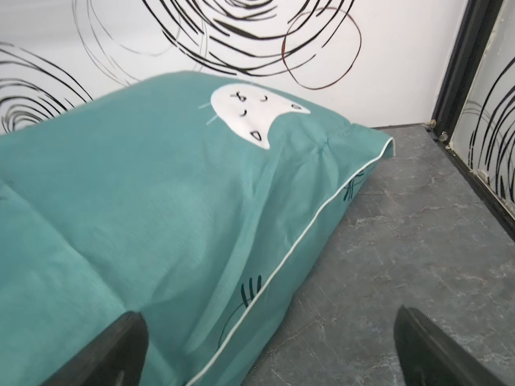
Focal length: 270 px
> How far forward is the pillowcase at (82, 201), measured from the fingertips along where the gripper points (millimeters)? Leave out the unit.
74
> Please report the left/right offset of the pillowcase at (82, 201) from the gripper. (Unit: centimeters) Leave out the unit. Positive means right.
-11.6
